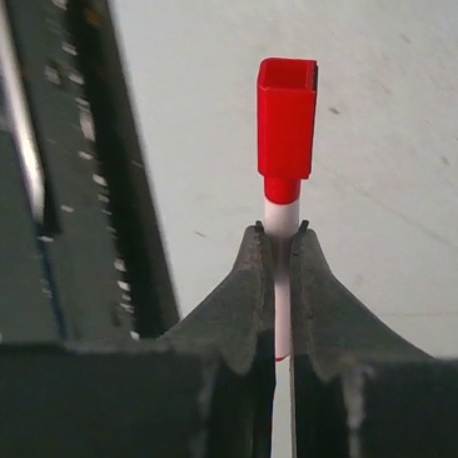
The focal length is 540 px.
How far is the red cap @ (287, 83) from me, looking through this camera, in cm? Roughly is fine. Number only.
11
